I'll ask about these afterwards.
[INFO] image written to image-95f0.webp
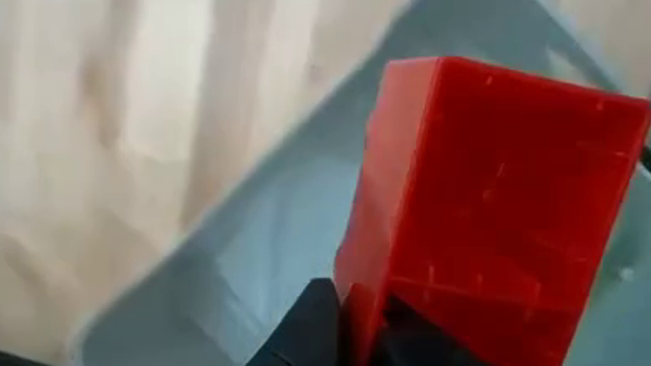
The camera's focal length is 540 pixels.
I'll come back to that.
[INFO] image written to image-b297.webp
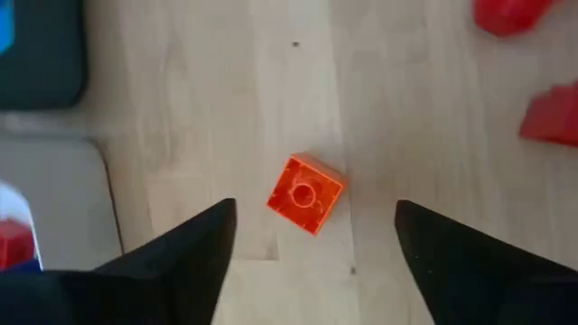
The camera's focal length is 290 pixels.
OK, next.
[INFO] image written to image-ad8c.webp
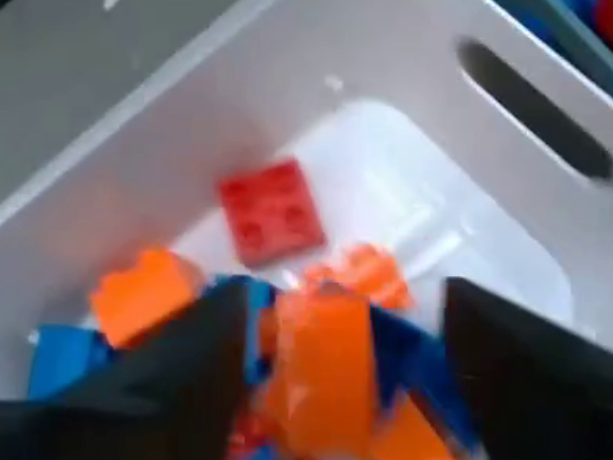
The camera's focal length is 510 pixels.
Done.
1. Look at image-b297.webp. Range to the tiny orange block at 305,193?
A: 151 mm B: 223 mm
A: 151 mm
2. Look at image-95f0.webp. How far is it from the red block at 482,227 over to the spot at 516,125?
18 mm
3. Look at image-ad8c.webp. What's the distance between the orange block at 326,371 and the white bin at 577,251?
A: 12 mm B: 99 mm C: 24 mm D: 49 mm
B: 99 mm
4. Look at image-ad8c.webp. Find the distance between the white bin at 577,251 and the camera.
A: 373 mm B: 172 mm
B: 172 mm
